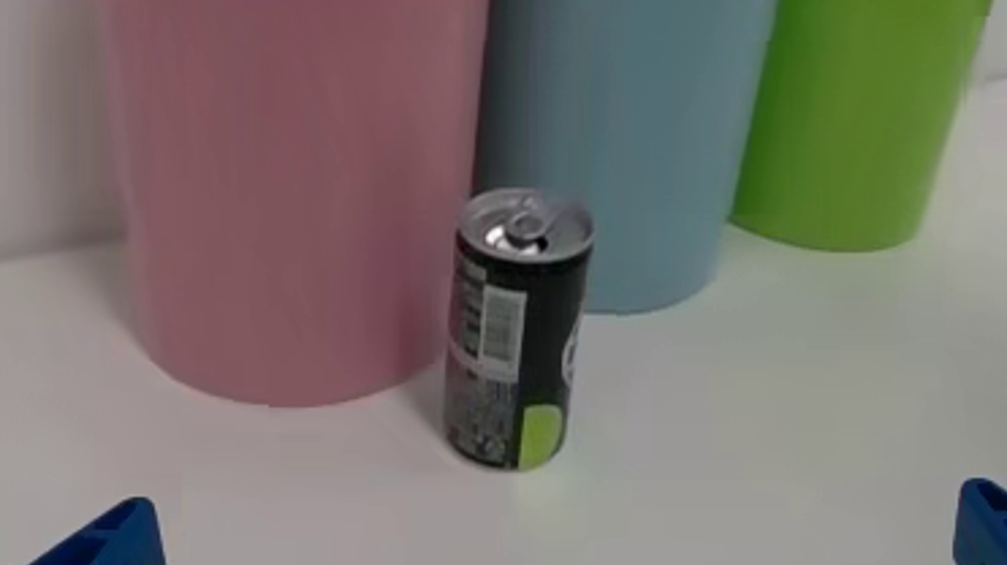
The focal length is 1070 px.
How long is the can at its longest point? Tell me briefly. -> 4.4 inches.
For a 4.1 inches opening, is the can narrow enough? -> yes
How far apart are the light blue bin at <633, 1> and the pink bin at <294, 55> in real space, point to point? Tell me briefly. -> Approximately 6.1 inches.
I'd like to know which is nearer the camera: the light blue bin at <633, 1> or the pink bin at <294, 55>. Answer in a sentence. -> Pretty sure it's the pink bin.
